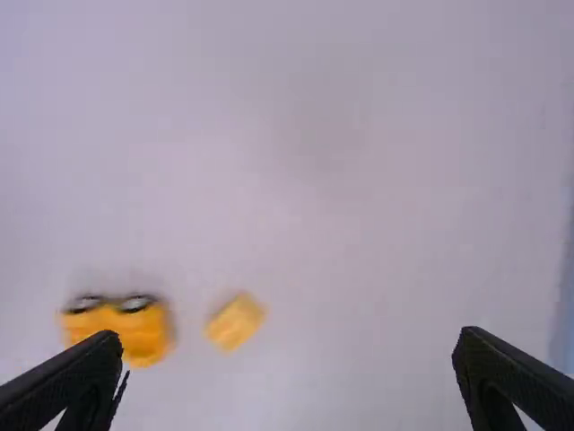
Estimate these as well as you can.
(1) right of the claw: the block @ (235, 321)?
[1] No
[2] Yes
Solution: 1
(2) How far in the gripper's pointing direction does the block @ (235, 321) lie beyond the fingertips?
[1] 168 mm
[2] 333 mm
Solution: 1
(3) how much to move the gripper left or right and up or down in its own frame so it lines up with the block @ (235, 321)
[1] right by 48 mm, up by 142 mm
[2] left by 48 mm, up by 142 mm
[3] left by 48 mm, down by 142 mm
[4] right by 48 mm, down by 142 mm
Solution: 3
